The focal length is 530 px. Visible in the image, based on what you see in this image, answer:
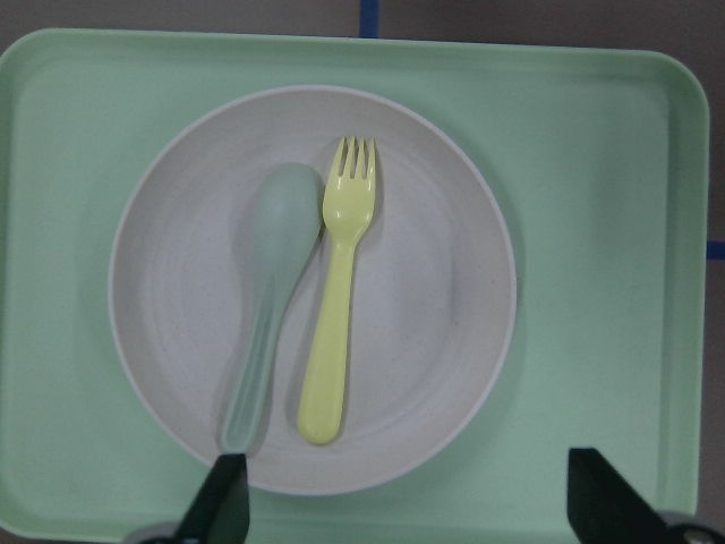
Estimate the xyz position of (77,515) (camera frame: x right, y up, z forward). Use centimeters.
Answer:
(-15.3, -12.9, 28.0)

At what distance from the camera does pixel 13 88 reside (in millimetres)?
279

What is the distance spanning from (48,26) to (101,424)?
219 mm

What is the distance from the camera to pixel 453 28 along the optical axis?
0.936ft

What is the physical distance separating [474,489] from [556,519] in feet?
0.154

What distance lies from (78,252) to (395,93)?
190 millimetres

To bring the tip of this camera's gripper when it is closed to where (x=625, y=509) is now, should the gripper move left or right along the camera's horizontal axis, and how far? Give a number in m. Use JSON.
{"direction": "right", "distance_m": 0.044}

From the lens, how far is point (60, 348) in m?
0.281

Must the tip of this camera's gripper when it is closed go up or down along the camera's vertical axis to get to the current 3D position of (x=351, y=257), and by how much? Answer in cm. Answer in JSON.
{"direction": "up", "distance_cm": 6.6}

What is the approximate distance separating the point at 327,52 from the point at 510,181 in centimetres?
12.0

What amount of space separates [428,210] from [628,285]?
0.376 feet

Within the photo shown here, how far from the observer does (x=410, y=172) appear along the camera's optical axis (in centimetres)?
27.7

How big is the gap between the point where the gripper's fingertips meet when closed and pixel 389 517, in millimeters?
140

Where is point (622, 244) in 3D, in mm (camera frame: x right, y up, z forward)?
(139, 16, 282)

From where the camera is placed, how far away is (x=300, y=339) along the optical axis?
0.281m

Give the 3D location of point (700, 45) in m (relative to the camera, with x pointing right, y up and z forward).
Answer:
(0.184, 0.125, 0.285)

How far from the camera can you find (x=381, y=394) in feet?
0.920

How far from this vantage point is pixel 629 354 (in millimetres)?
281

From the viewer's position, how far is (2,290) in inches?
11.01

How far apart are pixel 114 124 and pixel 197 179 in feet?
0.196

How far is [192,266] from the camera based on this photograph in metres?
0.277

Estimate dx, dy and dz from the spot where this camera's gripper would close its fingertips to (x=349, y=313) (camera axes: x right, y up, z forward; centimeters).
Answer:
(-2.0, 3.7, 12.0)
